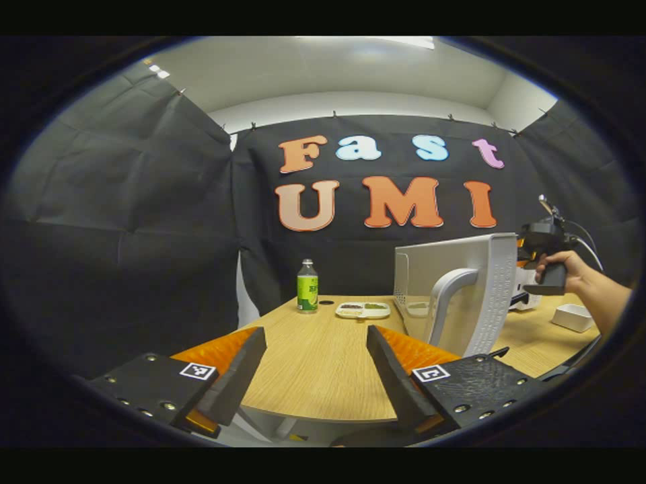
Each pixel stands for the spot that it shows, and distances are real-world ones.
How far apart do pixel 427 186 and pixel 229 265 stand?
3.590ft

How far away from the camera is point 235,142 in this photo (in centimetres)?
118.1

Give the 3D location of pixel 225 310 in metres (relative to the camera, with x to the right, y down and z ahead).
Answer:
(-0.484, 0.392, 0.947)

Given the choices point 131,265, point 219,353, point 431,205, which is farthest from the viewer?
point 431,205

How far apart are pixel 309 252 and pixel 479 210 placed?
0.875 m

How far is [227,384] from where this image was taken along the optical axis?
2.67 inches

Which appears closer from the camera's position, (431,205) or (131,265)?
(131,265)

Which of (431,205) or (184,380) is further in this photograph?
(431,205)

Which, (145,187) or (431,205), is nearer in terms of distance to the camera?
(145,187)

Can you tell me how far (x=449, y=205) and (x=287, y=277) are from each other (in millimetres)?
892

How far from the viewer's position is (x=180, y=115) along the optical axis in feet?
2.356

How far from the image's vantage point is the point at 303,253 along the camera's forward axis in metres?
1.035

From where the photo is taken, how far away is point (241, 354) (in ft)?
0.326

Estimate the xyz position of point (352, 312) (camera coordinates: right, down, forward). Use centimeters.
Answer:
(9.4, 24.7, 62.3)

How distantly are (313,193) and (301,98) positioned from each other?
1.044m

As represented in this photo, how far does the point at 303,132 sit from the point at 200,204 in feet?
2.509

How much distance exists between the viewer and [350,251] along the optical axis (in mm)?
992

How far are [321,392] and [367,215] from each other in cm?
87.4

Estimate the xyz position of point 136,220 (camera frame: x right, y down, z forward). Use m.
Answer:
(-0.660, -0.096, 0.551)

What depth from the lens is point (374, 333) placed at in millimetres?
135

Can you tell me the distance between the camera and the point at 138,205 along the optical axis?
559 mm

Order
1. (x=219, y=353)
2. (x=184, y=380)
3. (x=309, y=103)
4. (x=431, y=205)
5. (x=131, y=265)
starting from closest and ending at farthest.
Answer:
(x=184, y=380), (x=219, y=353), (x=131, y=265), (x=431, y=205), (x=309, y=103)
